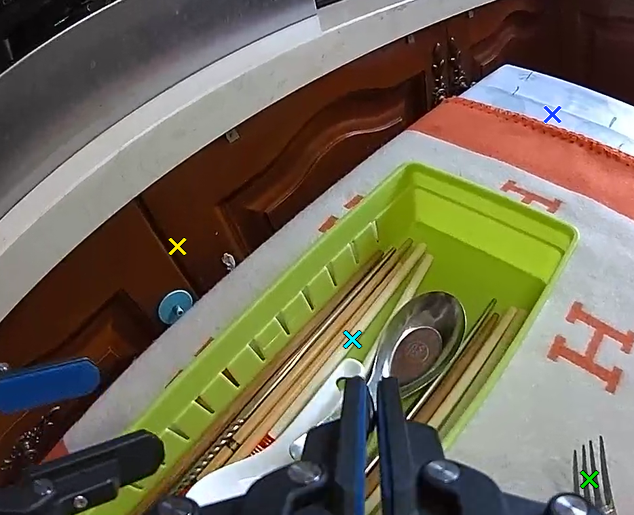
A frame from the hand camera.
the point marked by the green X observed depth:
5.8 in.
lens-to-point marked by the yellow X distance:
13.7 in.
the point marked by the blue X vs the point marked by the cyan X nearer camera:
The point marked by the cyan X.
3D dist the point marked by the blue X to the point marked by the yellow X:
14.8 in.
